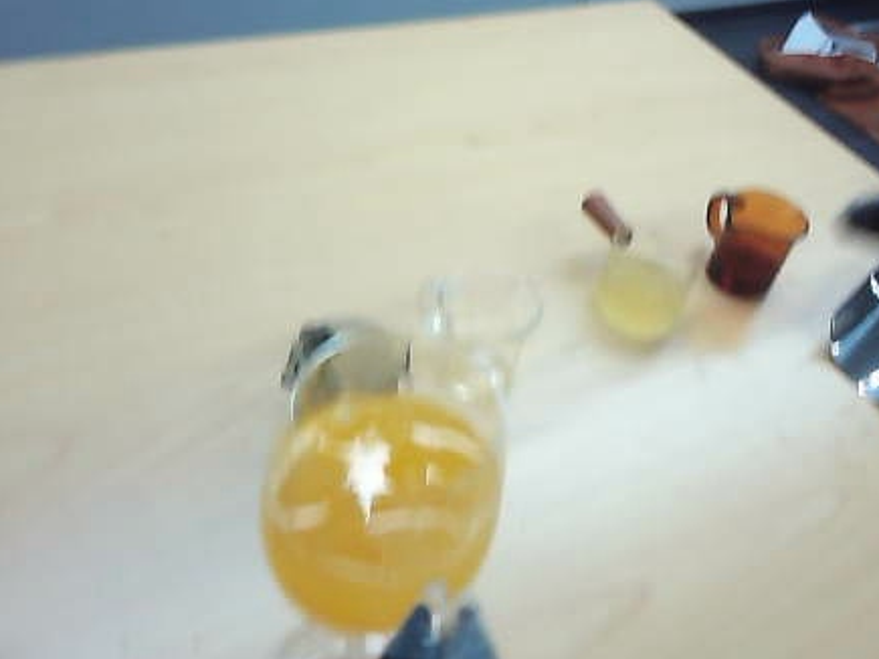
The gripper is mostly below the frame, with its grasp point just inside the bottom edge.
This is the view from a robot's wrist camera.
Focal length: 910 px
Is the orange juice seen at [382, 486] rightward of where the gripper currently is? Return JSON. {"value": false}
How much more must the gripper move forward for its fingers to be level with the orange juice seen at [382, 486]? Answer in millimeters. No need to be exact. Return JSON. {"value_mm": 148}
